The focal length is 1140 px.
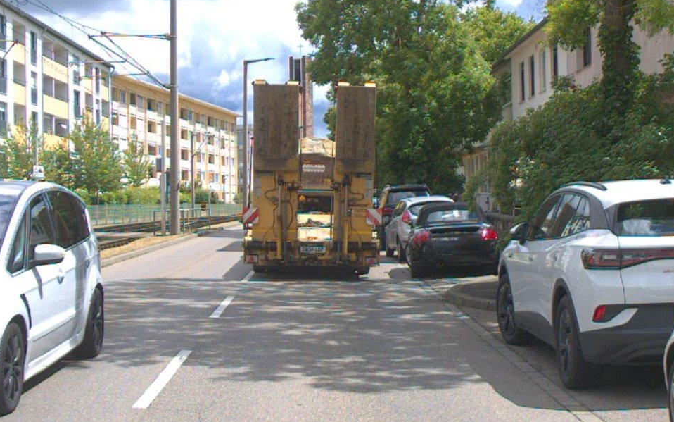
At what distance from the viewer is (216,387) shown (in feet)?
29.9

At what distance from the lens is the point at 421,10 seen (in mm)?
42779

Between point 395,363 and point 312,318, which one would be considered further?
point 312,318

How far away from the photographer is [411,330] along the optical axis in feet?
43.1

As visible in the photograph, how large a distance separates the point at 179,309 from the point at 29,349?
274 inches

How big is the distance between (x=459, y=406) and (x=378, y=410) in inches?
24.9

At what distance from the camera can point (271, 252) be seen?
20657 mm

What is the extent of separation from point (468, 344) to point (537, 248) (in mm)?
1698

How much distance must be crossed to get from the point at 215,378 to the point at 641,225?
371 centimetres

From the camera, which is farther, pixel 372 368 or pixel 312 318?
pixel 312 318

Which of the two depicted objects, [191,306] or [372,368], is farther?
[191,306]

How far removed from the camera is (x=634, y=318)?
8.49 m

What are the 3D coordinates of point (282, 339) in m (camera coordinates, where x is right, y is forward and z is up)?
(-0.58, 12.12, -1.31)

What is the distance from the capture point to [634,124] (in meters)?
15.7

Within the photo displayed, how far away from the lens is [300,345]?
38.6ft

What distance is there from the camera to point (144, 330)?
12949mm

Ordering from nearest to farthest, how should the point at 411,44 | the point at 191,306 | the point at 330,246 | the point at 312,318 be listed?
the point at 312,318 < the point at 191,306 < the point at 330,246 < the point at 411,44

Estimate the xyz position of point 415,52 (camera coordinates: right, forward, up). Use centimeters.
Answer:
(295, 4275, 570)

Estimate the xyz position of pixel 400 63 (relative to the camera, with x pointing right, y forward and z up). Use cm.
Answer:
(242, 4314, 535)

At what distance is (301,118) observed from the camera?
20415 millimetres

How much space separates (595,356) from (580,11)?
9850 millimetres

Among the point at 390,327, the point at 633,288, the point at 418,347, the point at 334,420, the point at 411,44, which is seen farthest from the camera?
the point at 411,44

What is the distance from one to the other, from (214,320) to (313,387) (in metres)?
4.89
